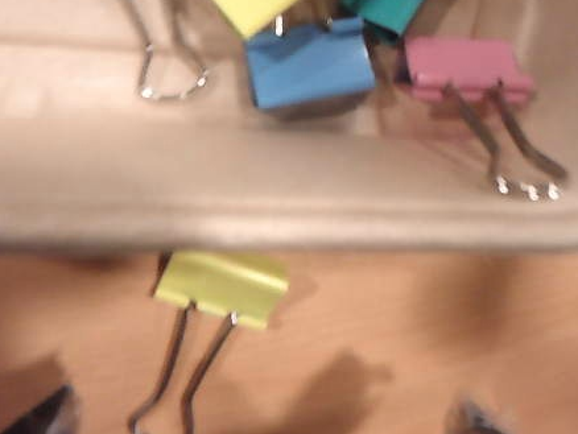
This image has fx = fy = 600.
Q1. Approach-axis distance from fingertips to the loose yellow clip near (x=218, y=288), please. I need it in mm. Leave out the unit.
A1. 39

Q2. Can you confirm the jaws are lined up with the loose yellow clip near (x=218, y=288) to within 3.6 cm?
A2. yes

